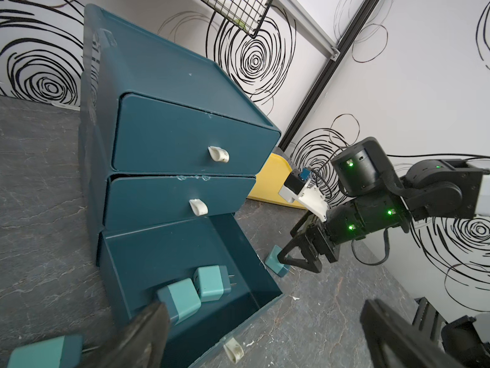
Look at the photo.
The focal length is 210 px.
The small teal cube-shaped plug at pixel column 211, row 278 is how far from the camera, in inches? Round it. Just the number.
12
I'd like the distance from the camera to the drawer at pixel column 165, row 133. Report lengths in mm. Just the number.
190
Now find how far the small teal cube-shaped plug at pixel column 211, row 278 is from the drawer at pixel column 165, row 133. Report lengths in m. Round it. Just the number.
0.20
